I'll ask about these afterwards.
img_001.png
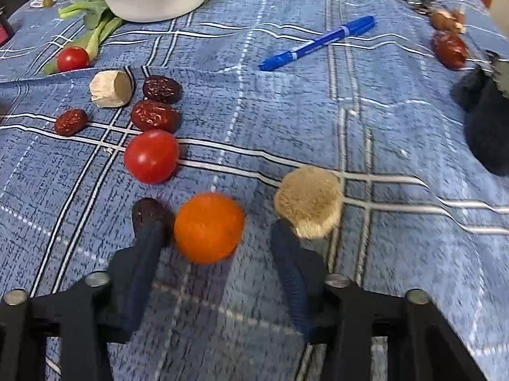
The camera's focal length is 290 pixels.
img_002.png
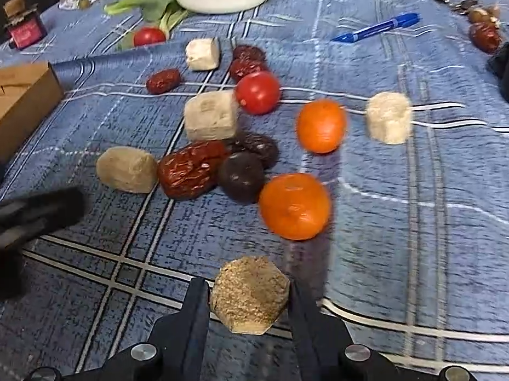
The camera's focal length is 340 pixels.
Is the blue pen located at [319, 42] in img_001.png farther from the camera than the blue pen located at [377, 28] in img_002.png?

no

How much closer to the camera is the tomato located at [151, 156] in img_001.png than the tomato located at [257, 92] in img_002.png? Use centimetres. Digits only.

6.6

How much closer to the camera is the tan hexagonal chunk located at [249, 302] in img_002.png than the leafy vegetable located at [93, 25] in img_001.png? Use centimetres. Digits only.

19.3

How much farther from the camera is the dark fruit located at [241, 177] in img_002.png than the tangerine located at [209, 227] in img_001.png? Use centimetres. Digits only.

5.8

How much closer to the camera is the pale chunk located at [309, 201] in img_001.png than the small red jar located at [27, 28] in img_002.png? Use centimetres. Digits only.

28.5

